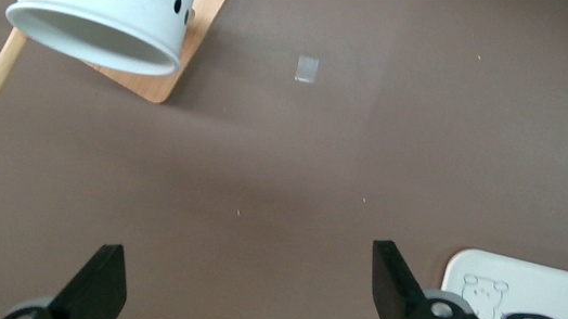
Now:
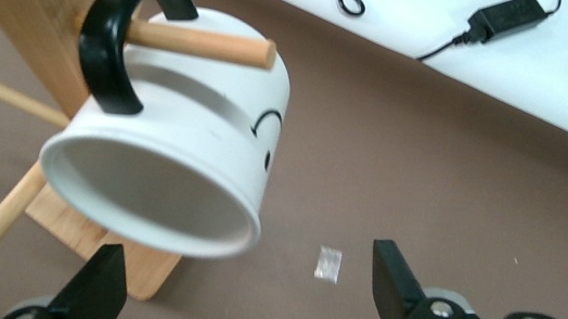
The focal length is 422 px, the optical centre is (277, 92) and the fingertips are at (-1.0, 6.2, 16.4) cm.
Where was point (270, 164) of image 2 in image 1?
[183, 8]
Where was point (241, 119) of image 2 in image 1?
out of view
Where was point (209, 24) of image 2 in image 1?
out of view
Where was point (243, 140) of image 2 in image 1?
out of view
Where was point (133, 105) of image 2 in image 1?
out of view
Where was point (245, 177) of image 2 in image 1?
[153, 25]
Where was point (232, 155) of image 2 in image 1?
[138, 9]
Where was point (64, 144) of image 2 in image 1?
[16, 12]
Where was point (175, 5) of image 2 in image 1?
out of view
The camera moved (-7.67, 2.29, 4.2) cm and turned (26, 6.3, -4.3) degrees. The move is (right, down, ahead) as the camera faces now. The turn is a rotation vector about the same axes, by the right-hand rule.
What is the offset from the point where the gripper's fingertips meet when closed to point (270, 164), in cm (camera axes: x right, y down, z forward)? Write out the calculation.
Match in image 1: (183, 8)
Lens distortion: small
With the camera's turn undone = (183, 8) rotated by (-26, -6.3, 4.3) degrees = (130, 194)
Parallax in x = 130 − 270 = -140 px
Pixels from centre = 130 − 277 = -147 px
Depth = (focal length × move right − pixels from centre × move ahead) ÷ parallax = (422 × (-7.67) − (-147) × 4.2) ÷ (-140) = (-3236.74 − (-617.4)) ÷ (-140) = -2619.34 ÷ (-140) = 18.7 cm
Right of the camera = (x − centre x) × depth ÷ focal length = (270 − 277) × 18.7 ÷ 422 = -0.3 cm
Down from the camera = (y − centre y) × depth ÷ focal length = (164 − 92) × 18.7 ÷ 422 = 3.2 cm
From the fingertips = (right, down, depth) − fingertips = (-0.3, 3.2, 18.7) − (-1.0, 6.2, 16.4) = (0.7, -3.0, 2.3) cm
Would closing now pinch that exact spot? no
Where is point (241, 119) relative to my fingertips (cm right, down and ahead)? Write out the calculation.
Match in image 1: out of view, so can't triangulate
Depth ≈ 16.8 cm
Right of the camera = (x − centre x) × depth ÷ focal length = (241 − 277) × 16.8 ÷ 422 = -1.4 cm
Down from the camera = (y − centre y) × depth ÷ focal length = (119 − 92) × 16.8 ÷ 422 = 1.1 cm
From the fingertips = (right, down, depth) − fingertips = (-1.4, 1.1, 16.8) − (-1.0, 6.2, 16.4) = (-0.4, -5.1, 0.4) cm
Would closing now pinch that exact spot? no
